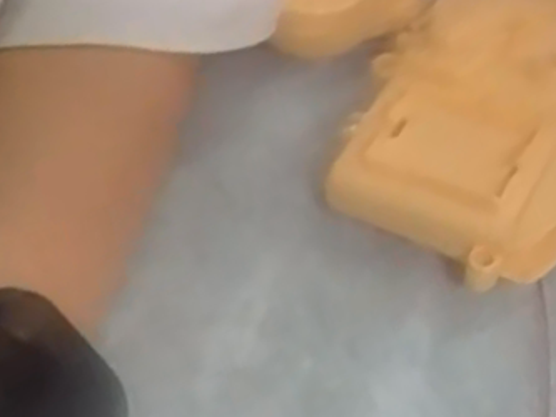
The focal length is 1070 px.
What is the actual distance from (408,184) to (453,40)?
0.167 feet

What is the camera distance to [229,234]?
0.312m

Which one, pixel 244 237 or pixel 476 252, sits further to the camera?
pixel 244 237

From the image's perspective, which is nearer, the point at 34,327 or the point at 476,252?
the point at 34,327

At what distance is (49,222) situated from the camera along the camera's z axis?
0.266 meters

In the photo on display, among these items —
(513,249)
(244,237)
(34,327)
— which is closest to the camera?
(34,327)

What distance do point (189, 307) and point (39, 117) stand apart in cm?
6.5

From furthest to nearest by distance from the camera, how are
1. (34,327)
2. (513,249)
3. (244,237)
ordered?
(244,237), (513,249), (34,327)

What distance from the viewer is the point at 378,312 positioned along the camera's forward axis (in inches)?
11.43

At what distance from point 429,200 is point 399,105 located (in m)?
0.032

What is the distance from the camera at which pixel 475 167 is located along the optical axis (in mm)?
284

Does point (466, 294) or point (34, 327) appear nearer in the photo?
point (34, 327)

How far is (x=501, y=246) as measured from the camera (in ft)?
0.891

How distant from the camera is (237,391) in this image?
278 mm

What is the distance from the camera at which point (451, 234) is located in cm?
28.0

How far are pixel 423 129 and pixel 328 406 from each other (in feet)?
0.264

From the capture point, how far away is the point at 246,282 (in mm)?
301

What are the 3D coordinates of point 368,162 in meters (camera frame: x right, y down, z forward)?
(0.025, -0.013, 0.293)

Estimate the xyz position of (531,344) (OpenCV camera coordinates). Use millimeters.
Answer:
(68, 36, 281)

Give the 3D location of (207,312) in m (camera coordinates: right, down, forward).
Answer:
(-0.019, 0.029, 0.297)

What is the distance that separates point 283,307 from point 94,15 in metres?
0.093

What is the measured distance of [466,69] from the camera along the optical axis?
30.5cm

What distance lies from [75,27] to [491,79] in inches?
4.52
